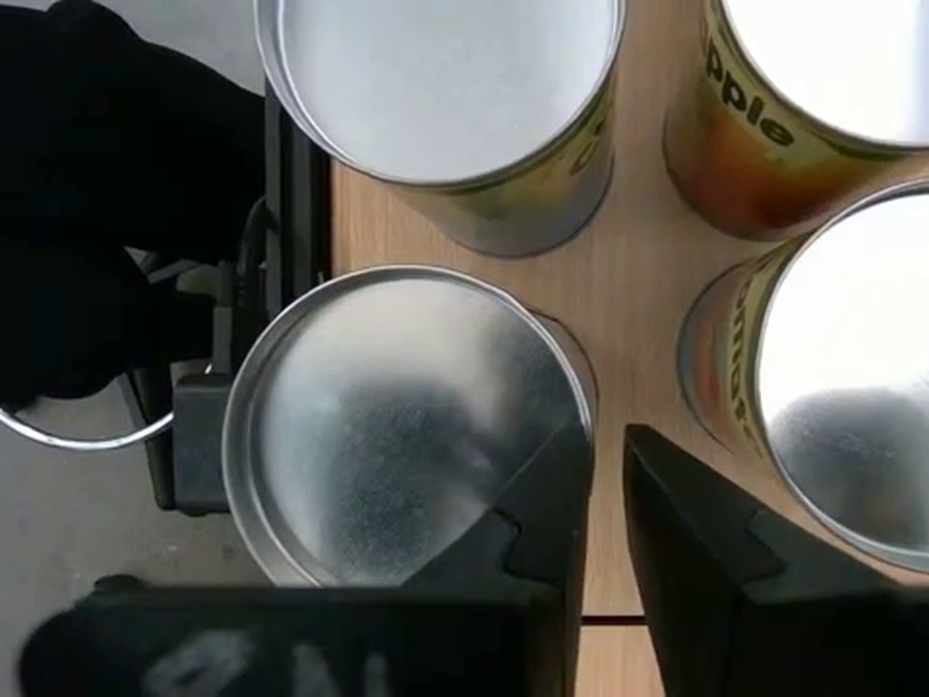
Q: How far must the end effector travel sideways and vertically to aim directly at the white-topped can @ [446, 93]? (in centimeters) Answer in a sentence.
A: Slide 3.2cm to the left and 5.9cm up.
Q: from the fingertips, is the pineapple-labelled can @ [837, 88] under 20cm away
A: Yes.
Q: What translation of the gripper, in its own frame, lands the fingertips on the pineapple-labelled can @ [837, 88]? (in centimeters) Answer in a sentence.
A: The gripper should go 3.9cm to the right, 6.0cm up and 2.3cm forward.
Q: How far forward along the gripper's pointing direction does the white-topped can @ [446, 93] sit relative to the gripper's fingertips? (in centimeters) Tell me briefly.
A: Estimated 3.5cm.
